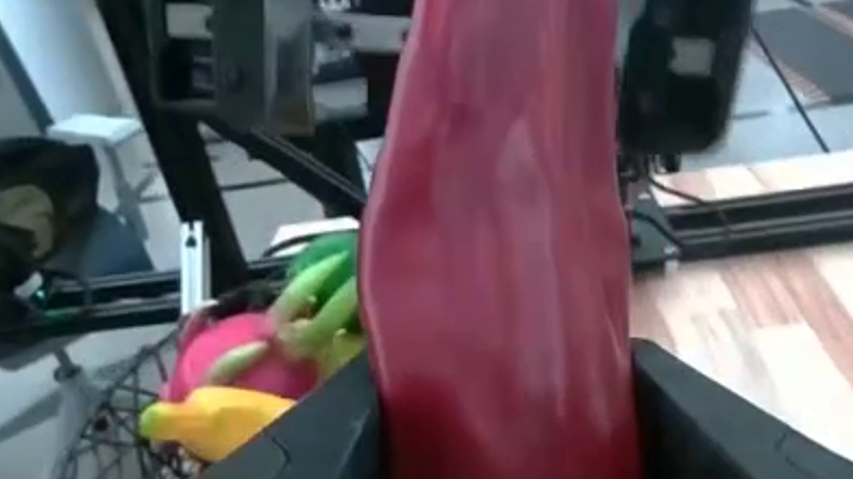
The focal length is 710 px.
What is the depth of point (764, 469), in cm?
6.7
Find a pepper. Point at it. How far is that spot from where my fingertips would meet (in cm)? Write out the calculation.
Where the fingertips would meet: pixel (498, 382), depth: about 10.9 cm
Pepper: pixel (514, 273), depth: about 8.9 cm
Forward = object depth - fingertip depth = 8.9 - 10.9 = -2.0 cm
Right of the fingertips: about 0.0 cm
Down from the fingertips: about -1.7 cm
Distance = sqrt(forward^2 + right^2 + down^2) = sqrt((-2.0)^2 + 0.0^2 + (-1.7)^2) = 2.6 cm
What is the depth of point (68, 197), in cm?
171.2
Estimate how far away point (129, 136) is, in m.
1.720
